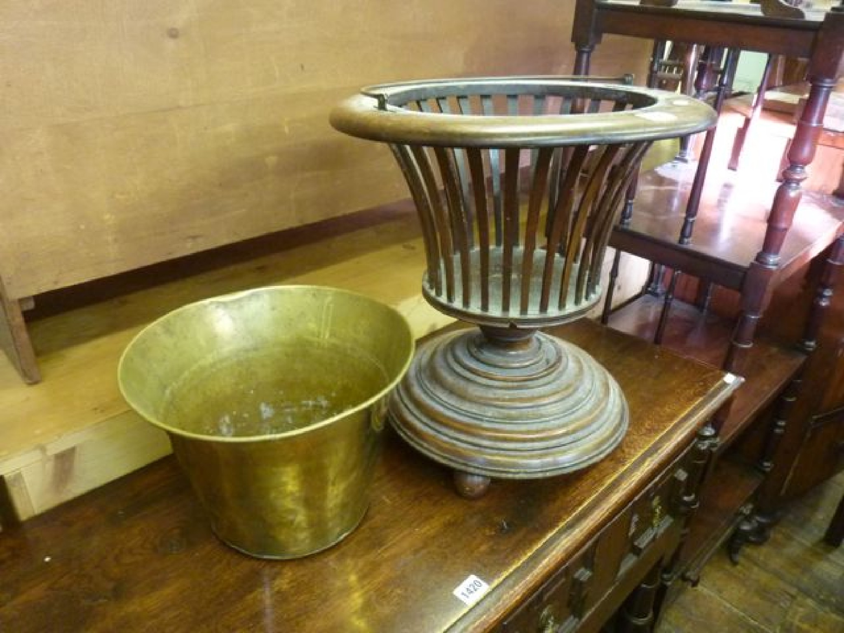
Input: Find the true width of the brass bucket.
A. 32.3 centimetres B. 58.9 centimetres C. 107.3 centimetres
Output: A. 32.3 centimetres
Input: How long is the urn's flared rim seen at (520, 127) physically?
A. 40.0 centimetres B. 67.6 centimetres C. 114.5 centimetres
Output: A. 40.0 centimetres
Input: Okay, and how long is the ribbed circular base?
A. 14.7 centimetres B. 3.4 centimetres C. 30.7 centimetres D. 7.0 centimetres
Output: C. 30.7 centimetres
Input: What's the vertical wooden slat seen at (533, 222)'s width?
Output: 1.3 centimetres.
